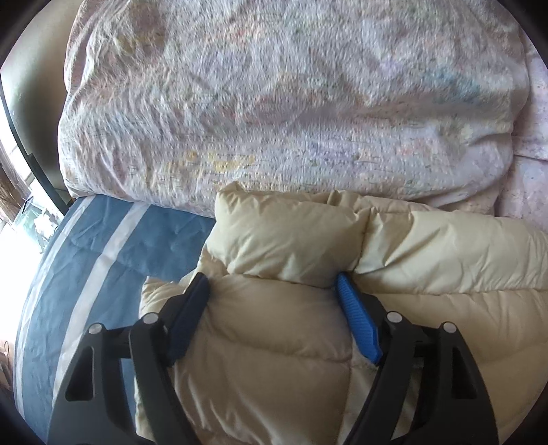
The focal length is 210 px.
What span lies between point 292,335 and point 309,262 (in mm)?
38

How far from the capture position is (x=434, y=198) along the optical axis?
0.423 ft

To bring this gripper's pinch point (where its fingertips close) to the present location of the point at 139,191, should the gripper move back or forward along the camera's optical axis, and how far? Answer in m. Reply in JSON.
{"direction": "forward", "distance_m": 0.047}

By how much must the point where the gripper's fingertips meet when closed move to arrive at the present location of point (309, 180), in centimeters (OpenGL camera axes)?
(2.6, 6.5, -1.4)

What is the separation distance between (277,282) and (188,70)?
0.164 meters

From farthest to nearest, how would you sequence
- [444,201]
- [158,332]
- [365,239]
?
1. [444,201]
2. [365,239]
3. [158,332]

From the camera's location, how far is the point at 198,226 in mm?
194

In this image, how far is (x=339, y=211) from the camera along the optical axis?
0.351 feet

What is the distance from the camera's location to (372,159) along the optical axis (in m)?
0.132

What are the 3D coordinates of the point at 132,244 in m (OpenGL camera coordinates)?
(-0.145, -0.021, -0.184)

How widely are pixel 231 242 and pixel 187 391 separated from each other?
0.078m

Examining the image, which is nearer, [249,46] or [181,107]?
[249,46]

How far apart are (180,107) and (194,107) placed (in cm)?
1.4

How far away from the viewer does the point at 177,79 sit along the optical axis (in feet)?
0.416

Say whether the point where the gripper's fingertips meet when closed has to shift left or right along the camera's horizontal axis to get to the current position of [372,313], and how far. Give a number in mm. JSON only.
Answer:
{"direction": "right", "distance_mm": 41}

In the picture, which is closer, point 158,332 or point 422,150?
point 158,332

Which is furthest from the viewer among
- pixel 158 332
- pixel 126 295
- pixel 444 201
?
pixel 126 295

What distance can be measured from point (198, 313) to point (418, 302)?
11.2cm

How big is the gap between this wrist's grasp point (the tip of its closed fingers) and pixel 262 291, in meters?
0.028

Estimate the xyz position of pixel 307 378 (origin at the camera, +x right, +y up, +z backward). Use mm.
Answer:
(14, -64, -71)

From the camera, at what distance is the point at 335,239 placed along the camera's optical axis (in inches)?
4.04

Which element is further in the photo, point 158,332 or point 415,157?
point 415,157

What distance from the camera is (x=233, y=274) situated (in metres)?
0.113

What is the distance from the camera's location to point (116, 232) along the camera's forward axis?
0.635 ft

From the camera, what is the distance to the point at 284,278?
10.8 cm

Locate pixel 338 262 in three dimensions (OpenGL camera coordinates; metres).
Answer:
(0.034, -0.020, -0.106)

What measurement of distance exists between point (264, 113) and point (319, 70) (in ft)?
0.161
